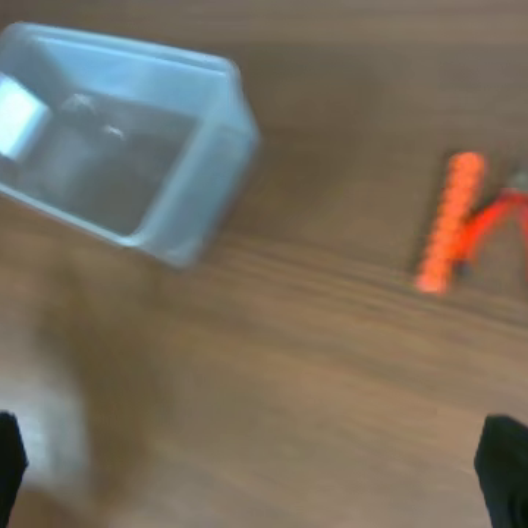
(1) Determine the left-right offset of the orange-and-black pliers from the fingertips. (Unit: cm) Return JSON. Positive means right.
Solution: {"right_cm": 22.2}
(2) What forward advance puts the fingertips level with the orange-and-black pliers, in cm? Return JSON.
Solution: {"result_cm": 30.5}
